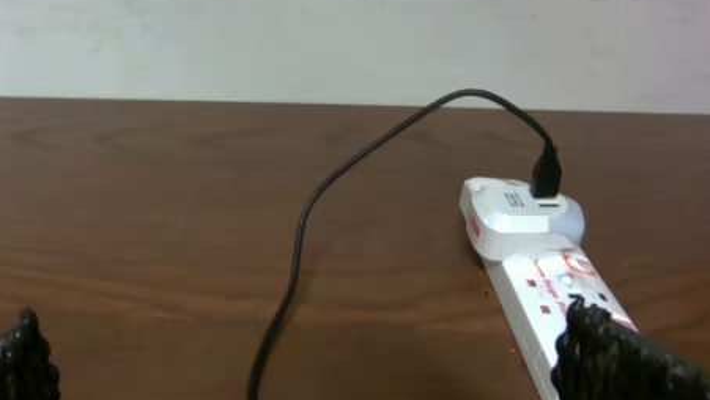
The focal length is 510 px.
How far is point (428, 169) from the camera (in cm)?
48.2
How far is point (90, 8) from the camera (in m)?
0.57
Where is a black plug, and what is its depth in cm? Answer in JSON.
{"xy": [547, 174], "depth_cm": 33.2}
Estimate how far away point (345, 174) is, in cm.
47.6
